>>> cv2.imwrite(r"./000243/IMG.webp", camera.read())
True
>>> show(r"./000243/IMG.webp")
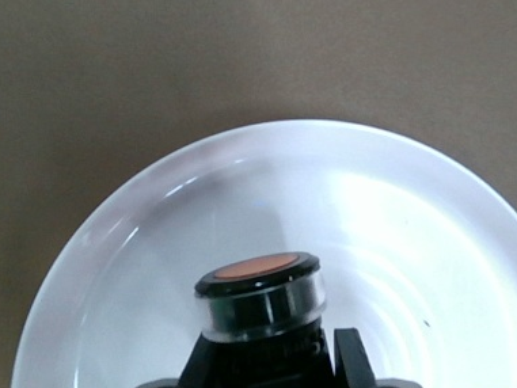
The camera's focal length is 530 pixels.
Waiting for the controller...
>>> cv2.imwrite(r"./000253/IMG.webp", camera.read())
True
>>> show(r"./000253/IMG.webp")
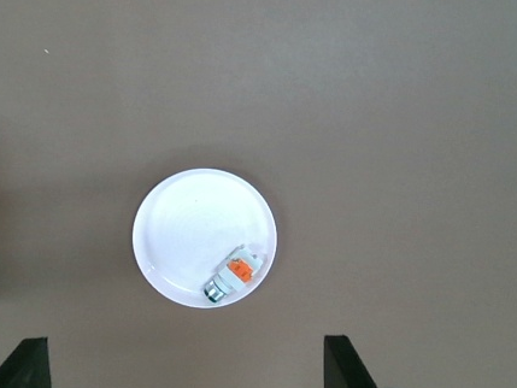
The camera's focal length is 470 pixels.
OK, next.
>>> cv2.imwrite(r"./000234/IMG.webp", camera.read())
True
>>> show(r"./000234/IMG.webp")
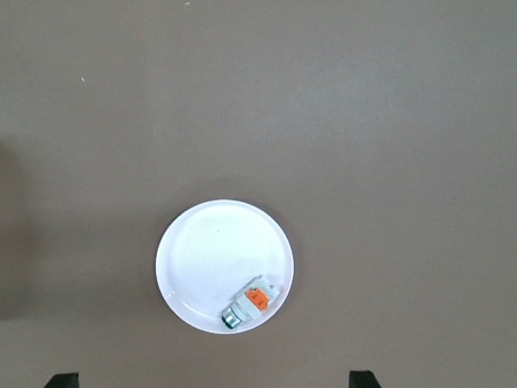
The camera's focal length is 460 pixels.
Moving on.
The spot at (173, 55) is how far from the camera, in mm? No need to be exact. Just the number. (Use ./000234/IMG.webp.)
596
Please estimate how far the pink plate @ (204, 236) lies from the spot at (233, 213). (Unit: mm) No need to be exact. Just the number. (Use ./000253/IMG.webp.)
49
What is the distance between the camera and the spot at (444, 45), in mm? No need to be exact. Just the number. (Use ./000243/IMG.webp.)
182
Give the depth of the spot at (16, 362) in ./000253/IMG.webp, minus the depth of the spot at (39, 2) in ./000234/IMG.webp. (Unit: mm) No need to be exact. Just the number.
-457
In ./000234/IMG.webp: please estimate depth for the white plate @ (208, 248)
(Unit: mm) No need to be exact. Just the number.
617
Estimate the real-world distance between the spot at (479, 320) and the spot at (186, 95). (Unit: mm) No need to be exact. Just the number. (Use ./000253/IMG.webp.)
498
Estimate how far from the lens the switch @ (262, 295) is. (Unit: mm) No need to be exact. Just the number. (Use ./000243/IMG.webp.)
127
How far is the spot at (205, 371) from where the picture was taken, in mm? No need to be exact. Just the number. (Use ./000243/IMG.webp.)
138
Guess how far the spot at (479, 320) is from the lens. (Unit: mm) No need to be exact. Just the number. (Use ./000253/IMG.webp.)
667
